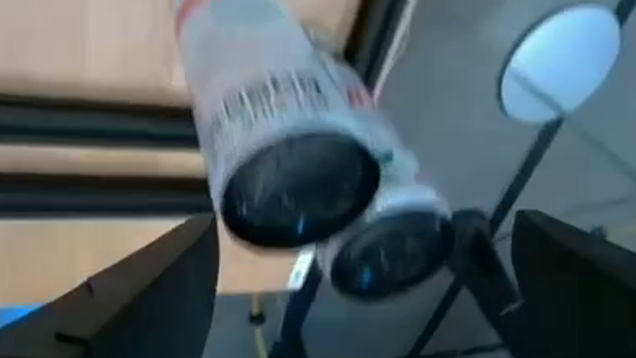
lateral correction for the white can at pixel x=285, y=143: left
the white can at pixel x=285, y=143 distance along gripper axis: 6cm
